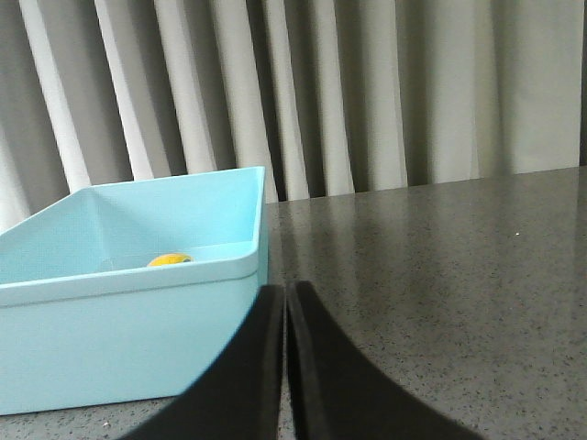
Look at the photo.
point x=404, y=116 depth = 753 mm
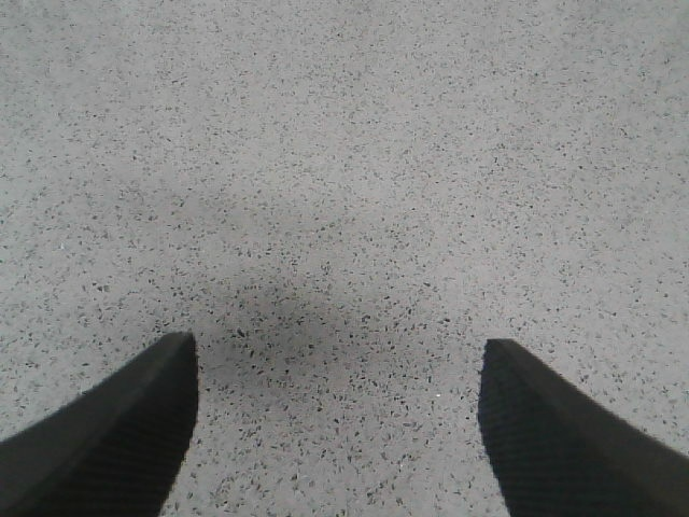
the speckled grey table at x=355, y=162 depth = 359 mm
